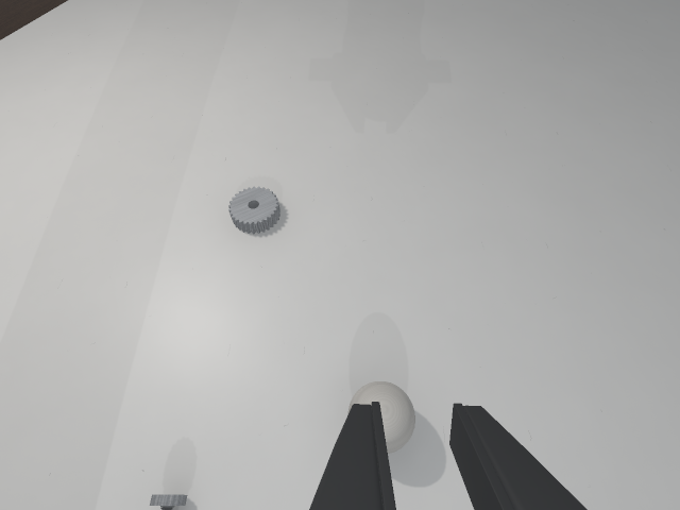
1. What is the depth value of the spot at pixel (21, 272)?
The distance between the lens and the spot at pixel (21, 272) is 31.2 cm.
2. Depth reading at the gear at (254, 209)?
The picture puts the gear at (254, 209) at a depth of 32.8 cm.
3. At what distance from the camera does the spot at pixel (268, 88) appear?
In this image, the depth of the spot at pixel (268, 88) is roughly 45.4 cm.
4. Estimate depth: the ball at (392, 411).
The ball at (392, 411) lies at roughly 21.0 cm from the camera.
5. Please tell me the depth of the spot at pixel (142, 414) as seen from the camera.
The distance from the camera to the spot at pixel (142, 414) is 24.9 cm.
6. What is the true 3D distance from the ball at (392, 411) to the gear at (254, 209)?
A straight line from the ball at (392, 411) to the gear at (254, 209) would be 20.4 cm long.
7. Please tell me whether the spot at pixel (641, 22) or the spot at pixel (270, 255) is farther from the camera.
In terms of distance to the camera, between the spot at pixel (641, 22) and the spot at pixel (270, 255) the larger belongs to the spot at pixel (641, 22).
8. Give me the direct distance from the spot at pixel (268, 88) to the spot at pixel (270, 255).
The 3D distance between the spot at pixel (268, 88) and the spot at pixel (270, 255) comes to 24.6 cm.
